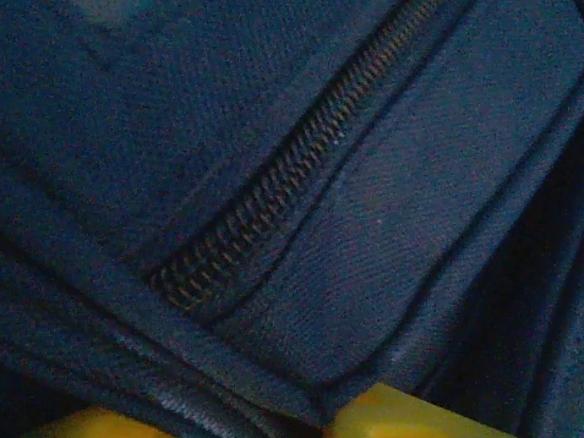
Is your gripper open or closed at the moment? Open, with its fingers apart
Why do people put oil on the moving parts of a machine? Oil reduces friction, so the parts move smoothly and wear out more slowly.
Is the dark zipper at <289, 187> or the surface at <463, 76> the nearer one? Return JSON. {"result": "dark zipper at <289, 187>"}
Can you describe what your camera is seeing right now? I see a close-up of dark blue fabric with folds and seams, and a dark zipper running diagonally across it. Two yellow gripper fingertips show at the bottom edge. The picture is dim and a bit grainy.
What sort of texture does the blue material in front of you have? A fine, woven diagonal ribbing
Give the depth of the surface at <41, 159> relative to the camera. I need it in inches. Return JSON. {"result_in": 2.6}
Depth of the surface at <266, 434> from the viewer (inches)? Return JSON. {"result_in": 3.0}
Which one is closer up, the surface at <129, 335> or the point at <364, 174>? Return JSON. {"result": "surface at <129, 335>"}
